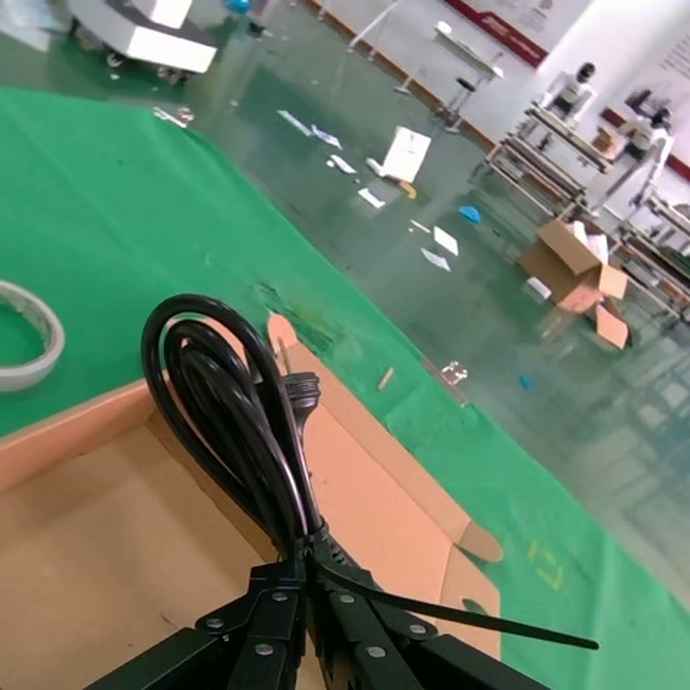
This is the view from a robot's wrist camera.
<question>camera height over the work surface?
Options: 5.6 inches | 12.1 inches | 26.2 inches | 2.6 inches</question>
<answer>12.1 inches</answer>
